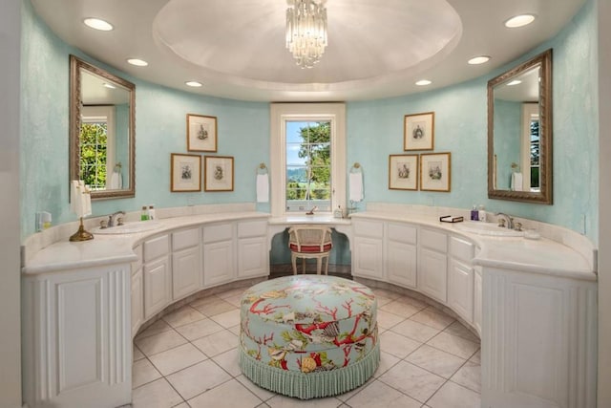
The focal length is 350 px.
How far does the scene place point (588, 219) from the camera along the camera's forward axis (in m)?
2.08

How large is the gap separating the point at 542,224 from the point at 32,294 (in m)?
3.39

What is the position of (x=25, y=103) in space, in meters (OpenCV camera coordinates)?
(-1.65, -0.59, 2.04)

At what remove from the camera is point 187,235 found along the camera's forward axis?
361 centimetres

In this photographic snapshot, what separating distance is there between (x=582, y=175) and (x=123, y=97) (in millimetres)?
3831

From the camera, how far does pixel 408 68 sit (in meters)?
3.70

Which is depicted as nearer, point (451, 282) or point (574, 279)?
point (574, 279)

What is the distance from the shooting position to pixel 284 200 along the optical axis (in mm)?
4871

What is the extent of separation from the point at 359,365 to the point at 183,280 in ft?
6.94

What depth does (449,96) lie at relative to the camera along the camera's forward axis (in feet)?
13.1

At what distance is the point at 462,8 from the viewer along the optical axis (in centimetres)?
224

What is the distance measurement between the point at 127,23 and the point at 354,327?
2.60 metres

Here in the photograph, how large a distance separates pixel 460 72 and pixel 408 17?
840mm

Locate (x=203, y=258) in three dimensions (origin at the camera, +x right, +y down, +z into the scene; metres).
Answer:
(-1.13, 0.61, 3.85)

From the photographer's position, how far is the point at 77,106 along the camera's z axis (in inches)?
110

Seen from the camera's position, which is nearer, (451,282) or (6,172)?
(6,172)

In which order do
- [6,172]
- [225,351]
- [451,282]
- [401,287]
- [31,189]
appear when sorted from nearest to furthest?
[6,172], [31,189], [225,351], [451,282], [401,287]

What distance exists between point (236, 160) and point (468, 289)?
10.5 feet

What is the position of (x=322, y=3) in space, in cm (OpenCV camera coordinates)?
(14, -165, 285)

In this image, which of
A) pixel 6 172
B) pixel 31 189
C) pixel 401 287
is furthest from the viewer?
pixel 401 287

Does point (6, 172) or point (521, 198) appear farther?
point (521, 198)

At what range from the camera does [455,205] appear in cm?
393

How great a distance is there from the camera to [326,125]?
490 centimetres
